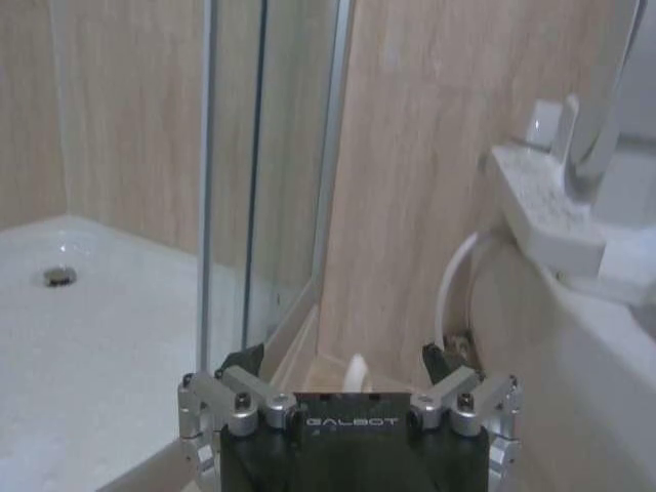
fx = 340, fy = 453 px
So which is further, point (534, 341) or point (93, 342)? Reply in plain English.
Point (93, 342) is further away.
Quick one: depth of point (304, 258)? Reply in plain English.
Estimated at 76.9 centimeters.
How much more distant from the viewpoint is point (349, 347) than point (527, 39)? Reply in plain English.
Roughly 16.5 centimeters.
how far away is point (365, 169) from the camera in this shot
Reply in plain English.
Looks like 76.4 centimeters.
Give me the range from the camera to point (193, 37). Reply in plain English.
The camera is 84.3 centimeters from point (193, 37).
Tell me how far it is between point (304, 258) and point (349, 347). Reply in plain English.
~20.4 centimeters
